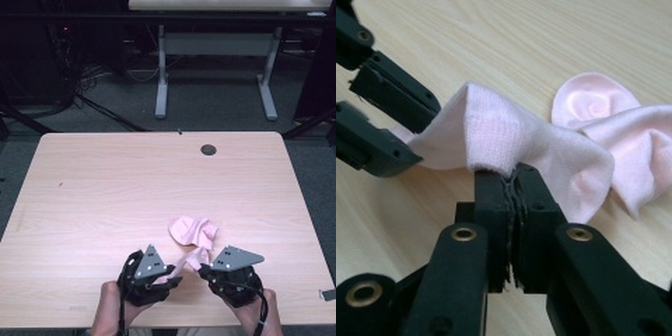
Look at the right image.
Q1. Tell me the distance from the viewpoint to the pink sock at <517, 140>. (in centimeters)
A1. 9.4

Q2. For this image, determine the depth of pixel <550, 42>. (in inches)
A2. 11.9

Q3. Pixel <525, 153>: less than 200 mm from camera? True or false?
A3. true

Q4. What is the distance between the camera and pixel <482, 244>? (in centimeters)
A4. 6.5

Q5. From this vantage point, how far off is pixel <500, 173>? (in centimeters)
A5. 9.1

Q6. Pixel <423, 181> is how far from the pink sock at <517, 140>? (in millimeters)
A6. 130

